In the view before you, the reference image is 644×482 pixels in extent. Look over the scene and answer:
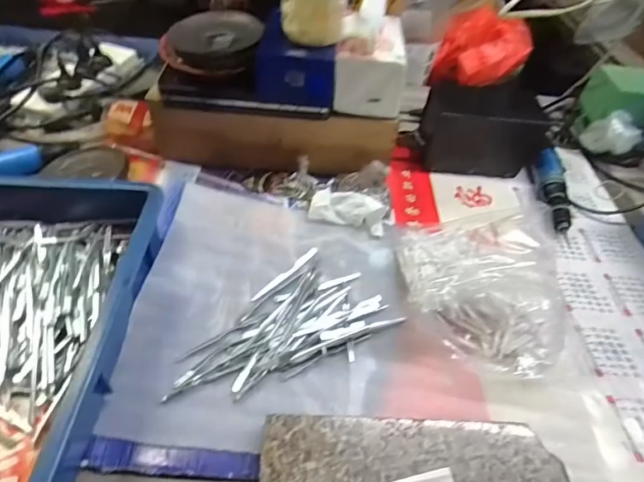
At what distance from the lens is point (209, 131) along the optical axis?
57.5cm

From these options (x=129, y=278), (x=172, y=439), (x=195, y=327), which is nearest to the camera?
(x=172, y=439)

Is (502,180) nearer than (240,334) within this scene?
No

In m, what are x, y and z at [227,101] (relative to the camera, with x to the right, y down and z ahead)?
(-0.124, -0.182, 0.538)

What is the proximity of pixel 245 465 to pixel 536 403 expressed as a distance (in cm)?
27.6

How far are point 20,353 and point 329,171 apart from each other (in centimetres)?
42.1

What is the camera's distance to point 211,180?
59.4 centimetres

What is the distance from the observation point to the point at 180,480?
330 mm

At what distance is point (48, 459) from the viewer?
268 mm

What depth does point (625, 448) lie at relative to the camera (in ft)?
1.243

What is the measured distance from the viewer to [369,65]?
500 millimetres

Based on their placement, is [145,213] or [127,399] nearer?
[127,399]

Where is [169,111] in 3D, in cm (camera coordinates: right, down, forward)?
(-20.2, -17.2, 54.6)

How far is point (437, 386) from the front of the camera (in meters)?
0.399

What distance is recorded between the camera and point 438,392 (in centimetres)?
39.6

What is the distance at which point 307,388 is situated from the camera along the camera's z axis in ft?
1.286

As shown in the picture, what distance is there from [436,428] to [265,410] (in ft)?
0.495

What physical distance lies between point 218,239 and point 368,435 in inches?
11.34

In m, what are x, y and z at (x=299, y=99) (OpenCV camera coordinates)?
(-0.028, -0.177, 0.516)

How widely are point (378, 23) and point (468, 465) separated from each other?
1.618 feet

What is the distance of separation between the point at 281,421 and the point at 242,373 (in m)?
0.069

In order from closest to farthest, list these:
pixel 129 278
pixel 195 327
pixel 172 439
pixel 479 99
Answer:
pixel 172 439, pixel 129 278, pixel 195 327, pixel 479 99
